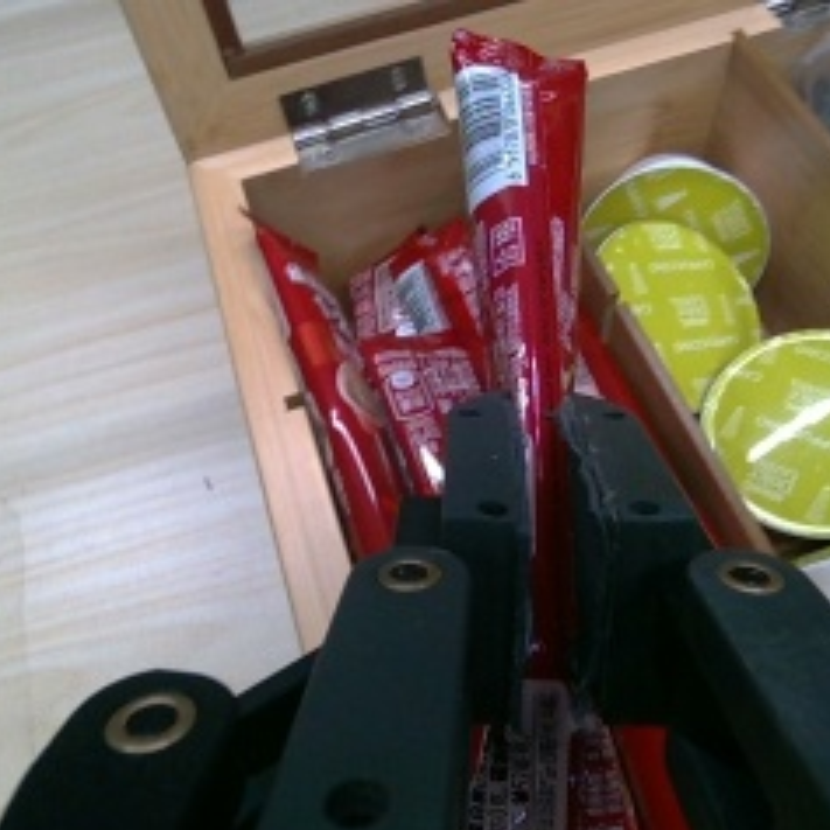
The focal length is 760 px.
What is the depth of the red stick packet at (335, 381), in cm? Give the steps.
Real size ≈ 1.1 cm
Opposite edges: (307, 390), (360, 374)
Size in pixels = √((360 − 307)² + (390 − 374)²) = 55 px
Distance from the camera = focal length × real size ÷ size in pixels = 760 × 1.1 ÷ 55 = 15.2 cm
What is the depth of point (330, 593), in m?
0.13
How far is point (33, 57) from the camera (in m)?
0.34
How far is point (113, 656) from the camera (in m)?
0.20
